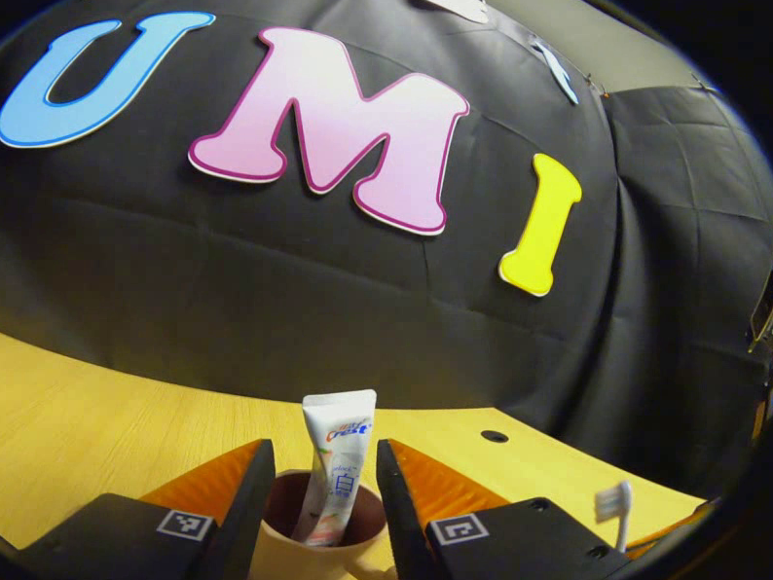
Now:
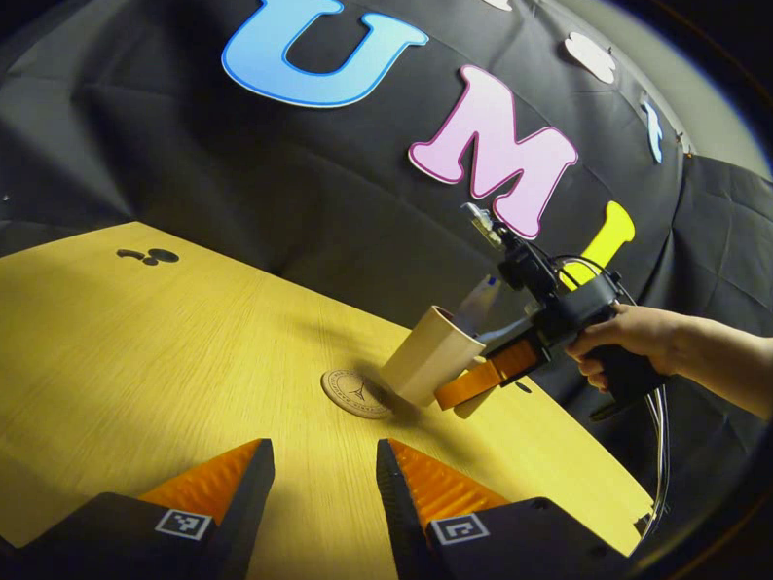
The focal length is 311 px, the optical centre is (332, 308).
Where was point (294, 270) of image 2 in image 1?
[119, 357]
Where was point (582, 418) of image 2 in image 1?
[589, 436]
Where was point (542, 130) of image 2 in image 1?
[404, 78]
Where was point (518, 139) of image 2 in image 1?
[366, 95]
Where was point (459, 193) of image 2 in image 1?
[288, 192]
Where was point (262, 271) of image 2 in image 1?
[90, 364]
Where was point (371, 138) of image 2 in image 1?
[138, 155]
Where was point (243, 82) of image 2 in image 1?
[7, 138]
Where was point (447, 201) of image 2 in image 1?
[273, 210]
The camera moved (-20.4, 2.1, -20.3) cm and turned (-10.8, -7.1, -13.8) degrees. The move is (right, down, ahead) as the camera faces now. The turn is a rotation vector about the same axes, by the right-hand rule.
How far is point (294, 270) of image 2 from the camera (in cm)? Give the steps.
Match in image 1: (119, 357)
Lens distortion: too large to triangulate
Depth by eye ≈ 62.1 cm
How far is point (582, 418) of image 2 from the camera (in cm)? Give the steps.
Match in image 1: (589, 436)
Lens distortion: too large to triangulate
Depth by eye ≈ 77.5 cm
